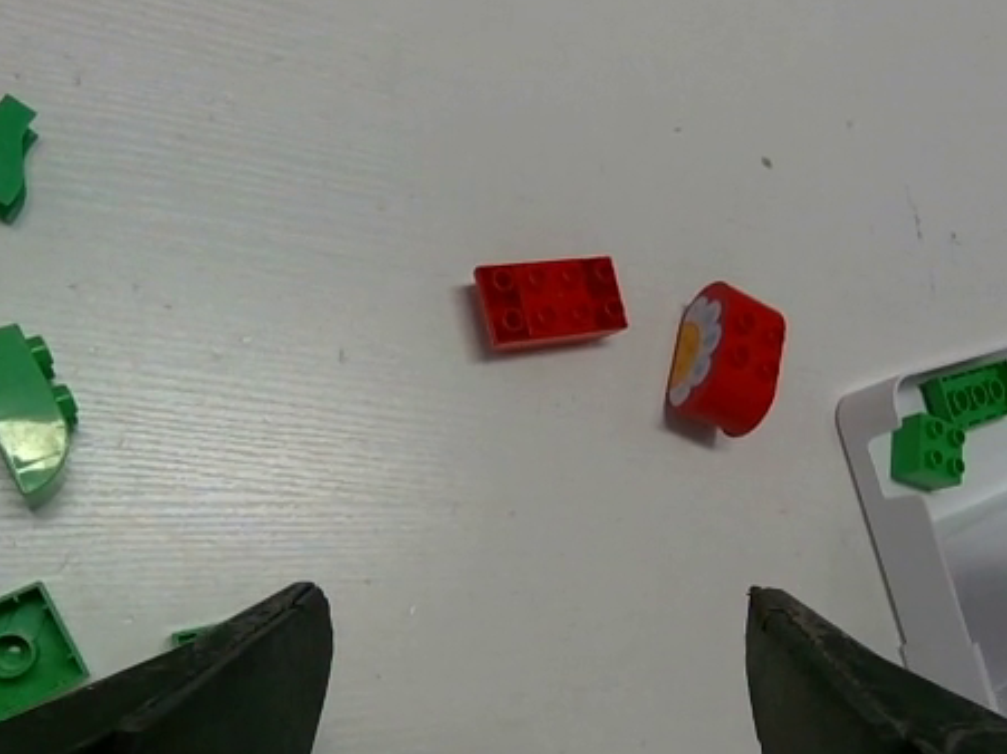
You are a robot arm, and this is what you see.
To push the small green lego at (927,445) aside, should the gripper travel along the right or left part of the frame?
right
If the small green lego at (927,445) were pushed sideways toward the image's middle, would it go right or left?
left
